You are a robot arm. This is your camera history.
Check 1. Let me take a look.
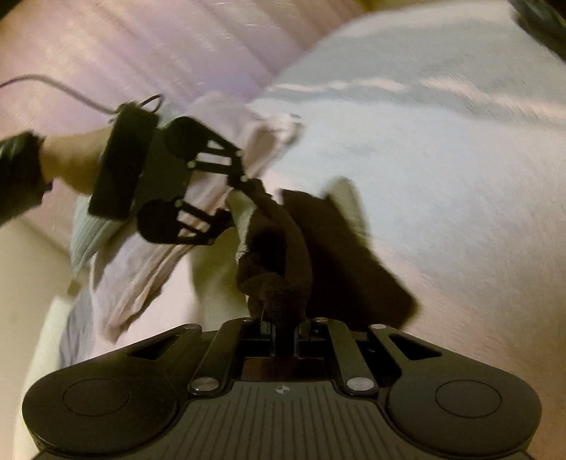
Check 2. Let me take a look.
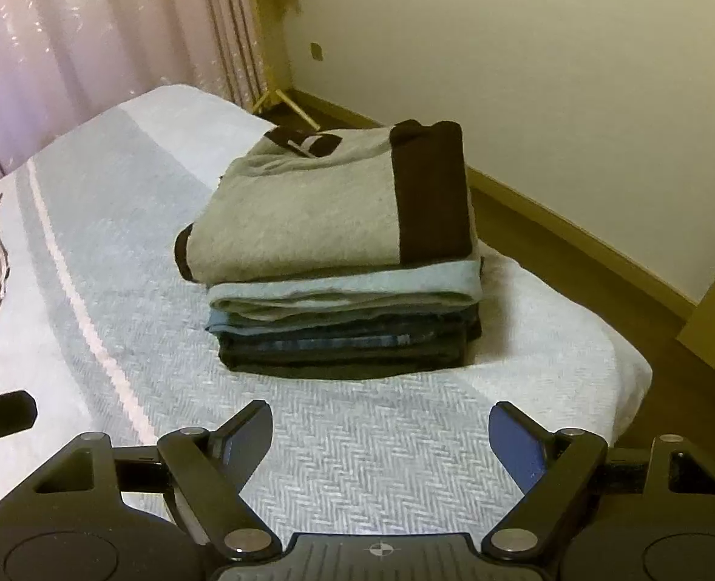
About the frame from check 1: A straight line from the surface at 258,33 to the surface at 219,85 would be 0.346 metres long.
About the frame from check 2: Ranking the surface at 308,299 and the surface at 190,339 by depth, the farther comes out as the surface at 190,339.
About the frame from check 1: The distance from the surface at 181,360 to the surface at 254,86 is 1.375 metres.
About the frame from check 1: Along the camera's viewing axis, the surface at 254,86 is 1.188 metres out.
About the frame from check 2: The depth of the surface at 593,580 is 0.042 metres.
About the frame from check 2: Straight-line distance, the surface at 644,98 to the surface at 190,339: 1.189 metres.
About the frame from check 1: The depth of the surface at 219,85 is 1.141 metres.
